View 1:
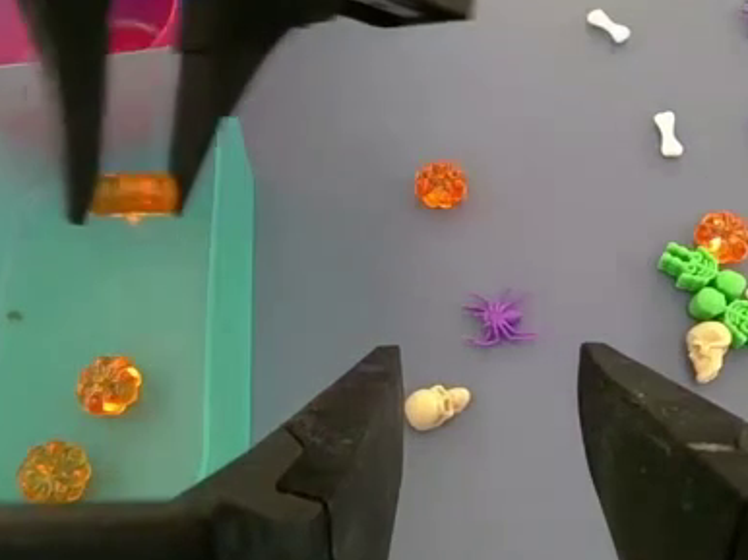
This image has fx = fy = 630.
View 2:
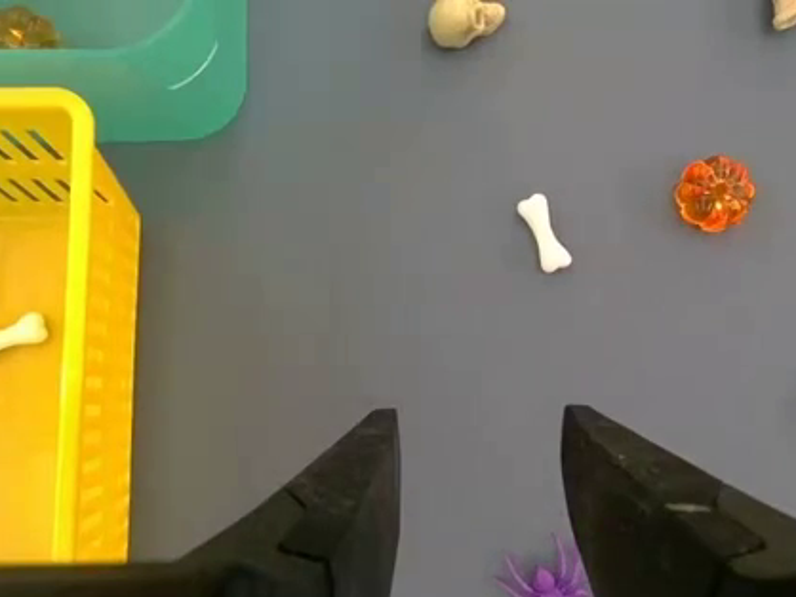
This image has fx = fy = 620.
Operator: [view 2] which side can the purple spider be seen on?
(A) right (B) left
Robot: A
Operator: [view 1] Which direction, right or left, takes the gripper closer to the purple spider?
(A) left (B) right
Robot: B
